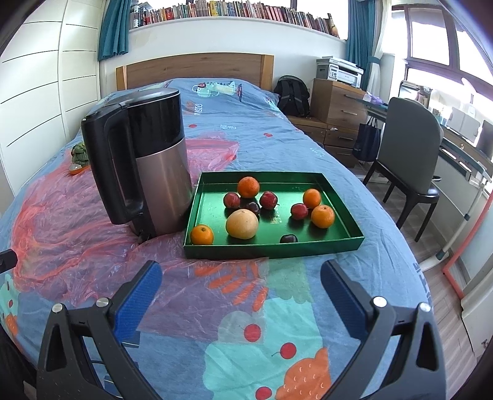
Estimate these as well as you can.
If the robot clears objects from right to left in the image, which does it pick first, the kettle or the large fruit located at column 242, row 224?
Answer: the large fruit
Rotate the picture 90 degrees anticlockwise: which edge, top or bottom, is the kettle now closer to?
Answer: bottom
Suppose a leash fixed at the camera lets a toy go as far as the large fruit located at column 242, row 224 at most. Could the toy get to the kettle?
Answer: yes
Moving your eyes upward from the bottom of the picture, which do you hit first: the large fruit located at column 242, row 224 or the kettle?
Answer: the large fruit
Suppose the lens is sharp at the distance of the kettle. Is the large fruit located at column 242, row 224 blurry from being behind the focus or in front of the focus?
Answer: behind the focus
